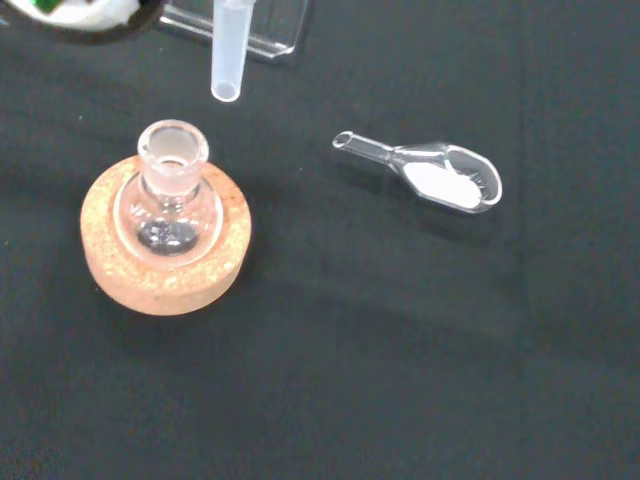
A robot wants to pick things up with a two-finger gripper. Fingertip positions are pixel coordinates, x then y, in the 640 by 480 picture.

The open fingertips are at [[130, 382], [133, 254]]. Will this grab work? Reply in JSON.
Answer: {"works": false, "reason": "finger_hits_object"}

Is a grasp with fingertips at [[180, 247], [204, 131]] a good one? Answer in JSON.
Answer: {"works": true}

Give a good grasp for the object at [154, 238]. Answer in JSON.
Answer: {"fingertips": [[86, 159], [244, 159]]}

